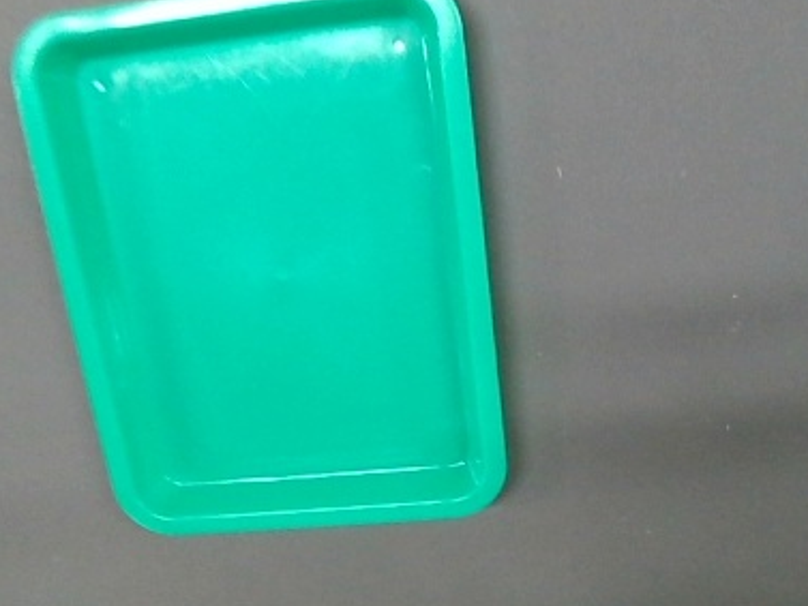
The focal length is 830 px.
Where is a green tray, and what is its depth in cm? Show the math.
Pixel: (256, 155)
Endpoints: (60, 280), (484, 235)
Span in pixels = sqrt((484 - 60)**2 + (280 - 235)**2) = 426 px
Physical span ~ 26.6 cm
Depth = focal length * physical span / span in pixels = 830 * 26.6 / 426 = 51.8 cm
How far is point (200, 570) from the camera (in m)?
0.602
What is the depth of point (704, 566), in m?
0.565
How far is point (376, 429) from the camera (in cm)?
55.6
